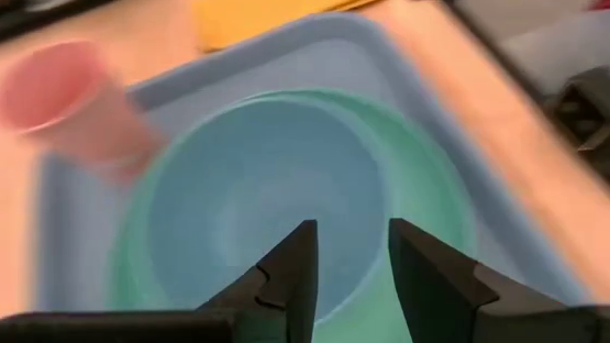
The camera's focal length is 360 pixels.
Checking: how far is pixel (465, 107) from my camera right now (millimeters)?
307mm.

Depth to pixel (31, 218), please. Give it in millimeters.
306mm.

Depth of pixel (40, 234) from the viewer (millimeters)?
297mm.

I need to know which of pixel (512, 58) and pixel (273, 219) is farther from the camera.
Pixel (512, 58).

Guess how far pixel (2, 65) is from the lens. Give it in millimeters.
460mm.

